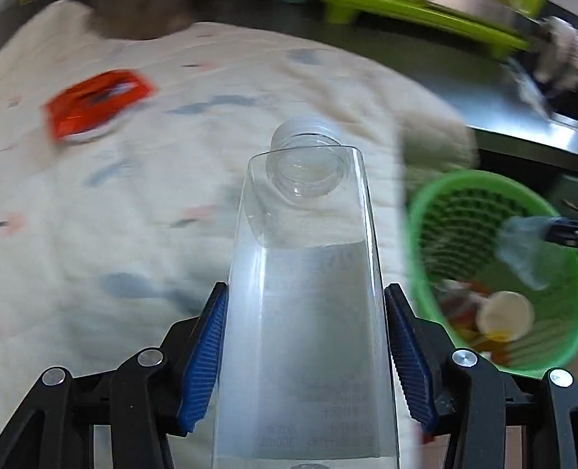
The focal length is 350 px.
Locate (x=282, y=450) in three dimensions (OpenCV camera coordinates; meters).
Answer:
(-0.003, 0.065, 0.089)

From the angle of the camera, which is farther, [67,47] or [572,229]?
[67,47]

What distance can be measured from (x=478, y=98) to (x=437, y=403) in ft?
1.46

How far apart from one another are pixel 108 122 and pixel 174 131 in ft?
0.21

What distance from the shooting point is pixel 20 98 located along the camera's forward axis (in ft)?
1.06

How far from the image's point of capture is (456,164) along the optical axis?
0.40 meters

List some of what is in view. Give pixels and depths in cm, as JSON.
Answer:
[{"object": "capped bottle", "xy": [308, 306], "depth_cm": 11.0}]

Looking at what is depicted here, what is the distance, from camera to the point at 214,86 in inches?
13.20

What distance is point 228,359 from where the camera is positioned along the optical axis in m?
0.10

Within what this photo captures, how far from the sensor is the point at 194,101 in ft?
1.05

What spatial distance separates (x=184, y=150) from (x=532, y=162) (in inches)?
17.57

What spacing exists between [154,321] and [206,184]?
115mm

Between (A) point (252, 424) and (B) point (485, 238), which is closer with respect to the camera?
(A) point (252, 424)

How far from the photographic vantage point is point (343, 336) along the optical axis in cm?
10.4

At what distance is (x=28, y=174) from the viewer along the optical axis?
0.26 meters

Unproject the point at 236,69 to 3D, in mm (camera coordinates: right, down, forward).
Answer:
(-62, -186, 357)

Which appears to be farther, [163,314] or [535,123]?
[535,123]

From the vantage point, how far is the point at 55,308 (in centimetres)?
19.7
